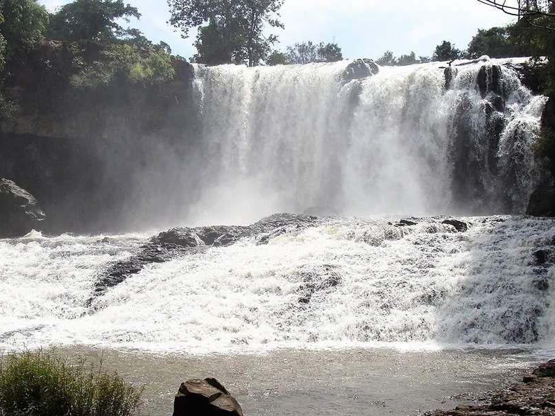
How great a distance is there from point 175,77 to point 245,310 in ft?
76.5

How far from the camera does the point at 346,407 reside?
8819mm

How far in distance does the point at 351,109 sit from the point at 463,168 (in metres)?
6.87

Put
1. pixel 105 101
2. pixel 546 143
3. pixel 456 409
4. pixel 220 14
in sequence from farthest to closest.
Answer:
pixel 220 14, pixel 105 101, pixel 546 143, pixel 456 409

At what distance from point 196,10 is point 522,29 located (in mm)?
38145

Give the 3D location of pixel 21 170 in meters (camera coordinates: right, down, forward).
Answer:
(-13.68, -1.98, 32.38)

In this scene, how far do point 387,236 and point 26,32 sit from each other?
948 inches

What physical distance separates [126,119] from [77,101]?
2.80 meters

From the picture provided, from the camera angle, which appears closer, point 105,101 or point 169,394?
point 169,394

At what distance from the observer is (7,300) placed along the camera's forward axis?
55.4ft

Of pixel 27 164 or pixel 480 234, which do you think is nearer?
pixel 480 234

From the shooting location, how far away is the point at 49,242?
77.9ft

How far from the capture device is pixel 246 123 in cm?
3481

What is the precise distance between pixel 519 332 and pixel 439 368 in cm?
320

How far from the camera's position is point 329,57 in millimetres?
71638

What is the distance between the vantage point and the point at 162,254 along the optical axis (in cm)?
2019

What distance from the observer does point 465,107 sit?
27.2 metres

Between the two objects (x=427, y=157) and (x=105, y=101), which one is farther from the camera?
(x=105, y=101)

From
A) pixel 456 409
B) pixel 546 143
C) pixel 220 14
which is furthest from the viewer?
pixel 220 14

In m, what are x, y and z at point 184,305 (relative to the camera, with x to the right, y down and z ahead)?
(-2.38, 2.48, 15.55)

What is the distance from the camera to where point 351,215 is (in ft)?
95.4

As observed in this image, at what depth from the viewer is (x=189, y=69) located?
35.7 metres

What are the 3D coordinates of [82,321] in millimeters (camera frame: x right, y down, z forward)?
(-4996, 2912, 15612)
